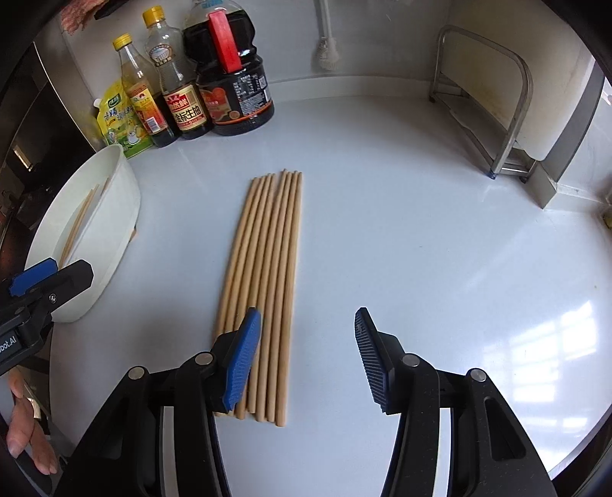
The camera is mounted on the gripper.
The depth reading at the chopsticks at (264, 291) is 19 cm.
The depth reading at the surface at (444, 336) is 16 cm.
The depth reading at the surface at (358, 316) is 12 cm.
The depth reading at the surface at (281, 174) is 25 cm.
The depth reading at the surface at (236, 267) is 20 cm.
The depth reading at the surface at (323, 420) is 14 cm.
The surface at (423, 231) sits 20 cm from the camera.
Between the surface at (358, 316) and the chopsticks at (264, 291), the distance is 9 cm.
